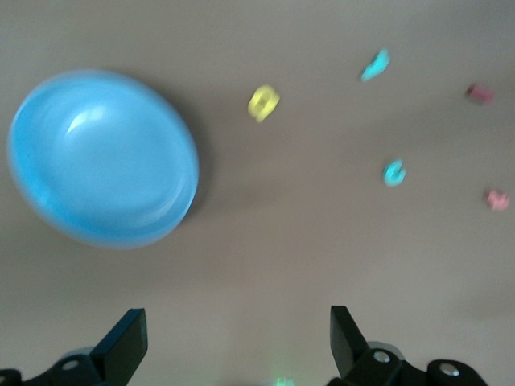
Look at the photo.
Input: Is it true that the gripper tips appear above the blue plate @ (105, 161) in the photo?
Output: No.
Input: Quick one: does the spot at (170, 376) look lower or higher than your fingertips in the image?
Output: Lower.
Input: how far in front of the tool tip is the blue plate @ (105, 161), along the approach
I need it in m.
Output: About 0.201 metres.
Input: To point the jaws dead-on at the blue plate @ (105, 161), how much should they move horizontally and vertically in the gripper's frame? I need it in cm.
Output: 16.8 centimetres to the left; 8.6 centimetres up.
